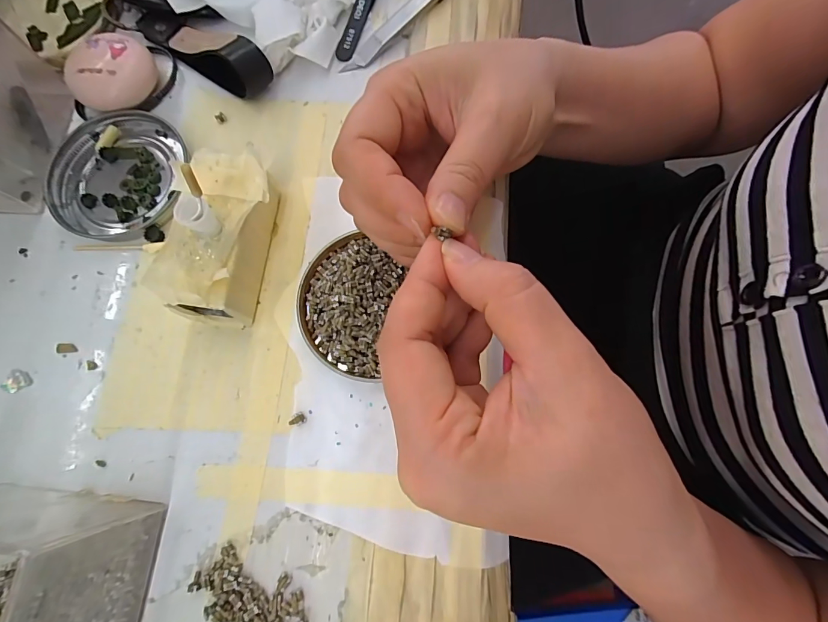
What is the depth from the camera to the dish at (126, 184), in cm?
22.8
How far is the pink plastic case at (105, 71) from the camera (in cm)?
23.5
